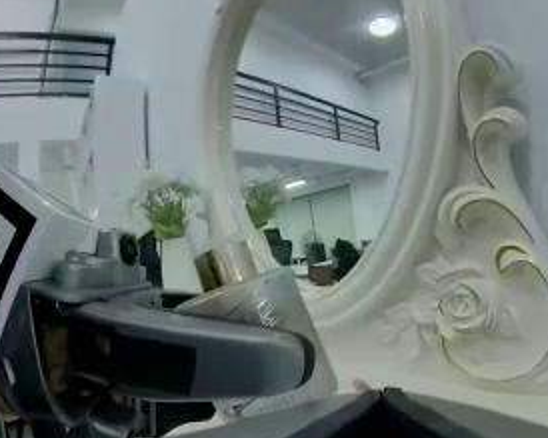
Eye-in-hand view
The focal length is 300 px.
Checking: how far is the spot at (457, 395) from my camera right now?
9.1 in
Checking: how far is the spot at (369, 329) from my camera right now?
13.2 in
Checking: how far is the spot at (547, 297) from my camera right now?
6.6 in
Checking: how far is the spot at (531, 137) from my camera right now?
8.2 in
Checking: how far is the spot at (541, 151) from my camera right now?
7.9 in
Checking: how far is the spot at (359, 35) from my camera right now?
14.6 in
